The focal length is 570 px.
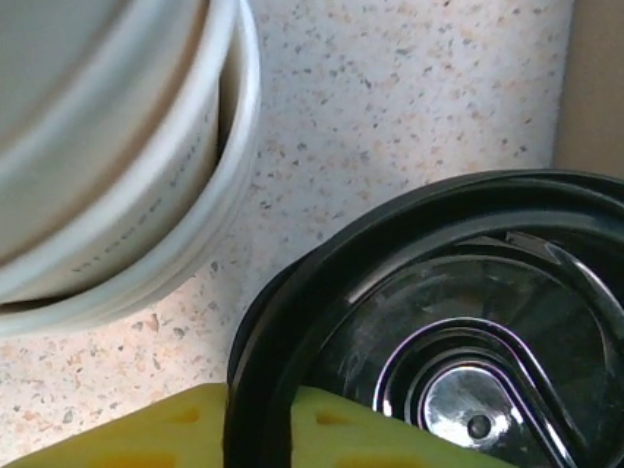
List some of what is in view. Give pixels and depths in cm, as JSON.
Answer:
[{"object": "uppermost black lid", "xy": [472, 341], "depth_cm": 11.0}, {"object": "cardboard tray", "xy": [610, 33], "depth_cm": 20.6}]

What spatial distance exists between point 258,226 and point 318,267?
0.125m

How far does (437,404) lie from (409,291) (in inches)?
0.86

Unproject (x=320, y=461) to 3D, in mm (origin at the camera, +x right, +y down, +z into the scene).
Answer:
(1, 26, 68)

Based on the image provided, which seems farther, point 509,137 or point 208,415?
point 509,137

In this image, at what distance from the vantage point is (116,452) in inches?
2.70

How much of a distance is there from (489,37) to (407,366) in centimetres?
17.0

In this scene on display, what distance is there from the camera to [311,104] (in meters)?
0.219

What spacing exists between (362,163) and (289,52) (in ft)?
0.174

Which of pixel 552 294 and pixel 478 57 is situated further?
pixel 478 57

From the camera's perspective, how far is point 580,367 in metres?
0.113

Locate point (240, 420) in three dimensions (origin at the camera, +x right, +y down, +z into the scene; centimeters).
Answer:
(-1.0, 2.7, 8.3)

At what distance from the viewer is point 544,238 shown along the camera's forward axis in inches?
3.97

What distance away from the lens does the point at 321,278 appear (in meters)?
0.085

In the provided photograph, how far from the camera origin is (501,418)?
0.362ft

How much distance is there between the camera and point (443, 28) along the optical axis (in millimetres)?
231

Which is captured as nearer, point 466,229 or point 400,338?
point 466,229

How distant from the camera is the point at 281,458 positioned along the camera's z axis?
0.276 feet
